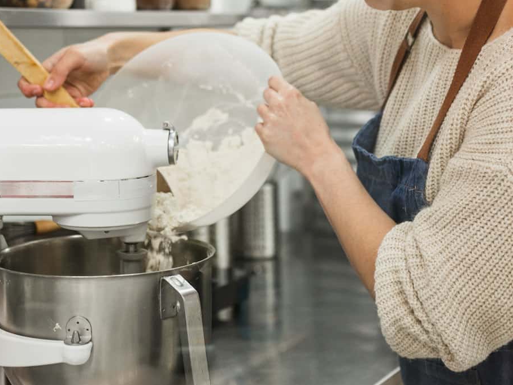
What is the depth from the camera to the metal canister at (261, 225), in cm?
124.3
